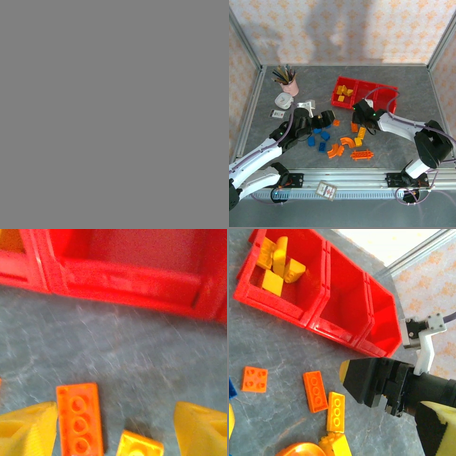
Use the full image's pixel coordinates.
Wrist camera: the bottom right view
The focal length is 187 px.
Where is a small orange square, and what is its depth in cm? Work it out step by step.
Pixel: (254, 379)
Opposite edges: (253, 392), (256, 367)
Size in pixels = √((256 − 253)² + (392 − 367)²) = 25 px
Real size ≈ 3.3 cm
Distance = focal length × real size / size in pixels = 187 × 3.3 / 25 = 24.7 cm
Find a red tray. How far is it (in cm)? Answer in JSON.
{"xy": [280, 307], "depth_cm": 28.4}
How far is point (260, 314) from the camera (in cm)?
30.1
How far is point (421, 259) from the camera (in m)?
0.75
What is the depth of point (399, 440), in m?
0.43
